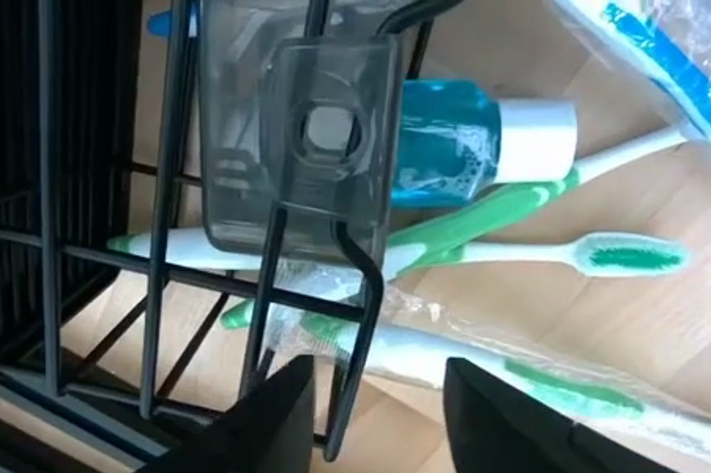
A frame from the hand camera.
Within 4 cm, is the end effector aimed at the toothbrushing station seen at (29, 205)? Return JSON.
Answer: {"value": false}
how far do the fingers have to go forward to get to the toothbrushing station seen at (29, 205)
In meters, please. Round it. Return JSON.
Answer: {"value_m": 0.02}
